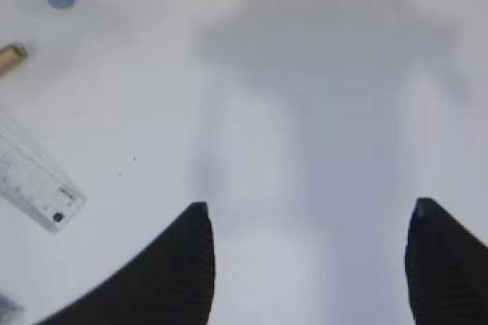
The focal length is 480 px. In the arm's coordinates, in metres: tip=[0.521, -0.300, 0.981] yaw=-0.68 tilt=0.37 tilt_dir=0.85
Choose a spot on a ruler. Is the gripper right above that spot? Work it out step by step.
Ruler: at (28, 184)
Spot straight below the gripper: (297, 134)
Error right in the picture ≈ -0.169 m
Error up in the picture ≈ -0.029 m
Picture right, in the arm's axes = (cos(yaw), sin(yaw)) = (cos(-0.68), sin(-0.68)) = (0.778, -0.629)
Picture up, in the arm's axes = (-sin(yaw), cos(yaw)) = (0.629, 0.778)
Move = error right × picture right + error up × picture up = -0.169 × (0.778, -0.629) + (-0.029) × (0.629, 0.778) = (-0.150, 0.084) m
Target = tip + move = (0.521, -0.300) + (-0.150, 0.084) = (0.371, -0.216) m
Length of the move = √((-0.150)² + 0.084²) = 0.172 m
Lined up (within 0.02 m)? 0.172 ≥ 0.02, so no
